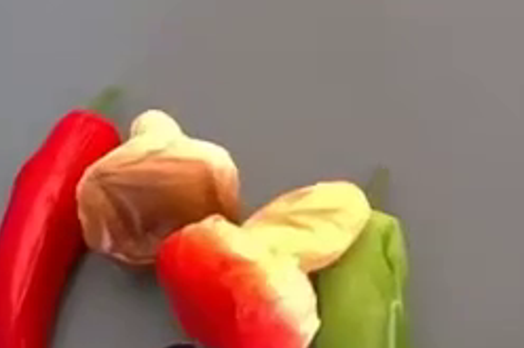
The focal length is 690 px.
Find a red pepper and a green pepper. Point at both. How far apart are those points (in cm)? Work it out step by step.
Red pepper: pixel (36, 247), depth: about 11.5 cm
Green pepper: pixel (362, 346), depth: about 10.3 cm
Difference in the image plane: about 5.6 cm
Depth difference = 11.5 - 10.3 = 1.2 cm
Total distance = sqrt(difference in the image plane^2 + depth difference^2) = sqrt(5.6^2 + 1.2^2) = 5.7 cm
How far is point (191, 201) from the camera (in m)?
0.110
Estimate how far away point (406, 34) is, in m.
0.148
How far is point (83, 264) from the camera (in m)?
0.127
